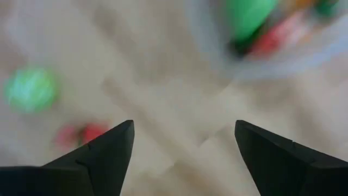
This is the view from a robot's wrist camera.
The green ball near (29, 89): how far in front of the fingers, along the direction the hand points? A rough figure will do.
Answer:
10 cm
left/right distance from the fingertips to the green ball near (29, 89)
A rough figure will do.
Answer:
18 cm to the left
